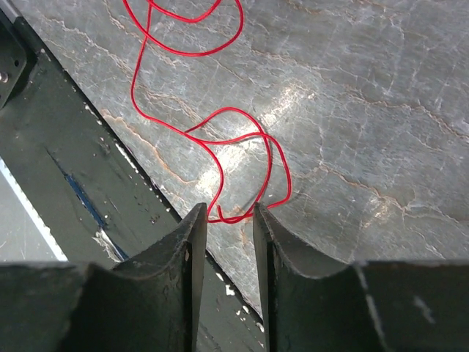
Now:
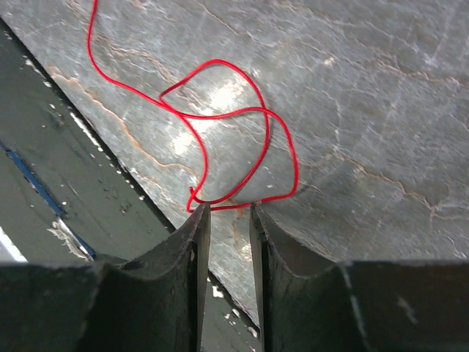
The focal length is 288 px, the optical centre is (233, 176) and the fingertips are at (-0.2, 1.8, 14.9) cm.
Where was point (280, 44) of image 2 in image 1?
[273, 85]
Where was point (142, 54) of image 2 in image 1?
[171, 97]
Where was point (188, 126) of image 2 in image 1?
[205, 150]
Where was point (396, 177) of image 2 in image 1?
[371, 184]
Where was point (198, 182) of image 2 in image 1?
[214, 195]
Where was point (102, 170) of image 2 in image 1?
[138, 188]
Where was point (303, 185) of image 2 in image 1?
[296, 194]
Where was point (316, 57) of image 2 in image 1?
[301, 93]
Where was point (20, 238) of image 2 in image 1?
[69, 247]
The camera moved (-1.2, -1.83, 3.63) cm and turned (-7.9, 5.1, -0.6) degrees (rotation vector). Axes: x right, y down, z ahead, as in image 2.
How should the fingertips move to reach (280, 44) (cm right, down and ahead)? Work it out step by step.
Match in image 1: (273, 85)
Lens distortion: small
Corrected for the turn = (273, 85) rotated by (7.9, -5.1, 0.6) degrees = (250, 40)
Disparity in x = 250 − 280 = -30 px
Pixels from centre = 250 − 233 = 17 px
Depth = (focal length × move right − pixels from centre × move ahead) / disparity = (288 × (-1.2) − 17 × 3.63) / (-30) = (-345.6 − 61.71) / (-30) = -407.31 / (-30) = 13.6 cm
Right of the camera = (x − centre x) × depth / focal length = (280 − 233) × 13.6 / 288 = 2.2 cm
Down from the camera = (y − centre y) × depth / focal length = (44 − 176) × 13.6 / 288 = -6.2 cm
From the fingertips = (right, down, depth) − fingertips = (2.2, -6.2, 13.6) − (-0.2, 1.8, 14.9) = (2.4, -8.0, -1.3) cm
If I closed now, would that point be between the fingertips? no
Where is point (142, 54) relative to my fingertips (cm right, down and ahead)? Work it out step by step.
Match in image 1: (171, 97)
Lens distortion: small
Corrected for the turn = (171, 97) rotated by (7.9, -5.1, 0.6) degrees = (141, 49)
Disparity in y = 49 − 54 = -5 px, too small to triangulate
Depth ≈ 15.9 cm
Right of the camera = (x − centre x) × depth / focal length = (142 − 233) × 15.9 / 288 = -5.0 cm
Down from the camera = (y − centre y) × depth / focal length = (54 − 176) × 15.9 / 288 = -6.7 cm
From the fingertips = (right, down, depth) − fingertips = (-5.0, -6.7, 15.9) − (-0.2, 1.8, 14.9) = (-4.8, -8.5, 1.0) cm
If I closed now, would that point be between the fingertips? no
